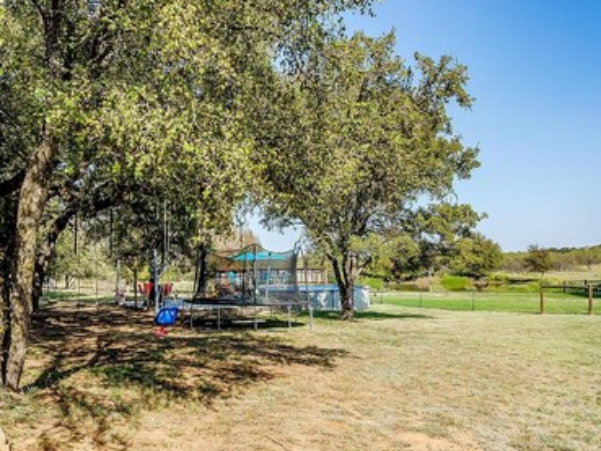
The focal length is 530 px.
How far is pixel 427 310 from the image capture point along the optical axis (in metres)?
28.2

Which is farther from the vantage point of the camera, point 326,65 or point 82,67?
point 326,65

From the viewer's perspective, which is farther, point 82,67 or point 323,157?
point 323,157

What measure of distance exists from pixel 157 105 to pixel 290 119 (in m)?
2.84

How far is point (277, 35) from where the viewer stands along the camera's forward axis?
828cm

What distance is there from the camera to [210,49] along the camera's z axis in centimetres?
642

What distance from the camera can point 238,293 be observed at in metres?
20.9

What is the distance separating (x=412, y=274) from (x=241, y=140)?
39.3 meters

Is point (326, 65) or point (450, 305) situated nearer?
point (326, 65)

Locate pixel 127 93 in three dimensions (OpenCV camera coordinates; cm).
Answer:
(-199, -150, 609)

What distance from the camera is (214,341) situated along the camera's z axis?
13.5 m

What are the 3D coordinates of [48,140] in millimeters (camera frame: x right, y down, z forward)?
(-3268, -1087, 6714)

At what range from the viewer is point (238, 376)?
875cm

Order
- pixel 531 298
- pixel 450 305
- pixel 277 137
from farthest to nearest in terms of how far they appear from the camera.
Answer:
pixel 531 298
pixel 450 305
pixel 277 137

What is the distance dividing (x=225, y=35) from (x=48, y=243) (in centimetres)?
1307

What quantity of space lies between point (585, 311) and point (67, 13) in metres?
27.1

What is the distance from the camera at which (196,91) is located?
7.48 metres

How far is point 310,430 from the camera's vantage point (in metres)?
5.79

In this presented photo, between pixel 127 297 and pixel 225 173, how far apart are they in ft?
91.7

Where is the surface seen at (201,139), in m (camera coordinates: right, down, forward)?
(-1.21, -1.03, 6.39)

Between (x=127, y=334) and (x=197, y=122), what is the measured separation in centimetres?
944

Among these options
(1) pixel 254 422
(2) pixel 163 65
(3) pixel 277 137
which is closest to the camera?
(1) pixel 254 422

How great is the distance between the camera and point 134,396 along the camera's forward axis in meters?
6.99
